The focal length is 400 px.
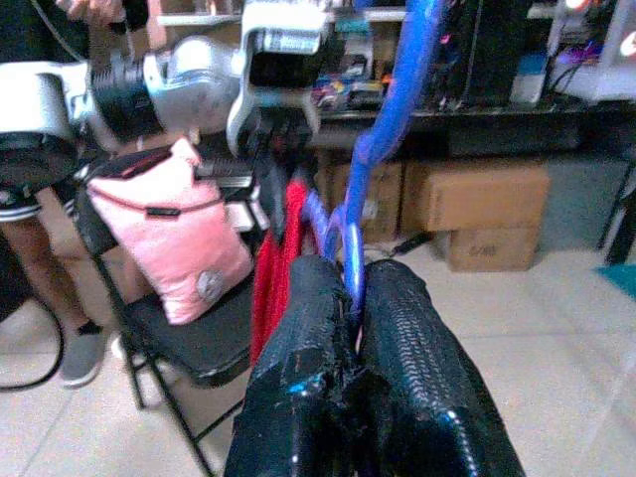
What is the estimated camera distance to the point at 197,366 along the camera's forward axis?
0.82m

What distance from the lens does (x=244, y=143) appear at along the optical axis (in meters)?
0.28

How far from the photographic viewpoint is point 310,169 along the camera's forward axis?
278mm

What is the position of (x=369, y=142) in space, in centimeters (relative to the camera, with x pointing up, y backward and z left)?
(1.8, -8.0, -1.0)

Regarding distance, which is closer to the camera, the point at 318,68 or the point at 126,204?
the point at 318,68

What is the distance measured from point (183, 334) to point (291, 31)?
0.80m

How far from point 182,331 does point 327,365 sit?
3.000 ft

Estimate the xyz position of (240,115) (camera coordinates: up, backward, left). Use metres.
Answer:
(0.076, -0.263, 0.050)

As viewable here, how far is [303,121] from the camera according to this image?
0.866 ft

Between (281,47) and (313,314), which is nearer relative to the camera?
(313,314)

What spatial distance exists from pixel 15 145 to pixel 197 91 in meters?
0.13

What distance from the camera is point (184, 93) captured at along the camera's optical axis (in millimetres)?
301

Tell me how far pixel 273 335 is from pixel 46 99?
1.006 ft

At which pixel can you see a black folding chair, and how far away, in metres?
(194, 348), 0.858 metres

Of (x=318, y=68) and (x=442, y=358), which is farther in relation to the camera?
(x=318, y=68)

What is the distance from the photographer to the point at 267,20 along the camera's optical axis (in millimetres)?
222

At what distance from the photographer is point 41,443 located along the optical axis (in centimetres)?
107.8

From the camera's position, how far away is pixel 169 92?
0.991ft
